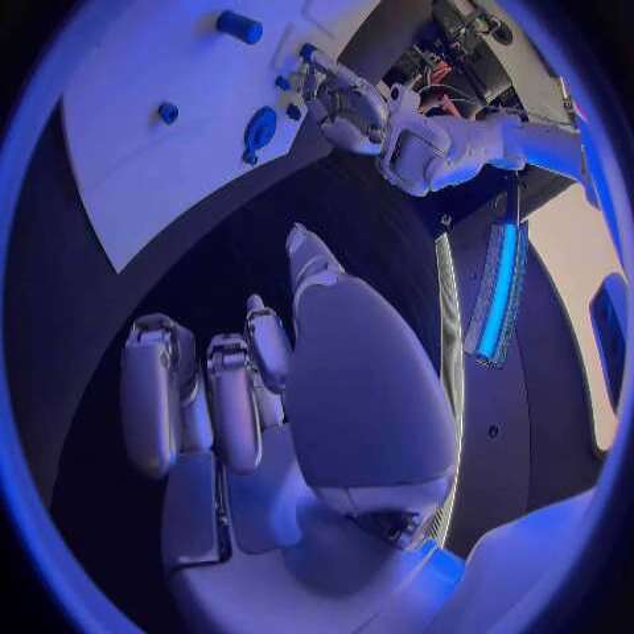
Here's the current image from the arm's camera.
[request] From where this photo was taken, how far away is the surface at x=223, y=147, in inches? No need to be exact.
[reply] The distance from the camera to the surface at x=223, y=147 is 7 in.
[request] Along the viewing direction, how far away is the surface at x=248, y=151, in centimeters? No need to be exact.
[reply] Relative to the camera, the surface at x=248, y=151 sits at a depth of 22 cm.
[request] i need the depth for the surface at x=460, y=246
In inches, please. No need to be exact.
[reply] The surface at x=460, y=246 is at a depth of 72 in.
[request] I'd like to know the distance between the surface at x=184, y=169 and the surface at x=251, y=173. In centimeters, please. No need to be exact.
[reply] The Euclidean distance from the surface at x=184, y=169 to the surface at x=251, y=173 measures 19 cm.
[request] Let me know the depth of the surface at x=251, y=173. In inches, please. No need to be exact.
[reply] Along the camera's viewing axis, the surface at x=251, y=173 is 12 in out.
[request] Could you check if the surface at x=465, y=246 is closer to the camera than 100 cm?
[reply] No
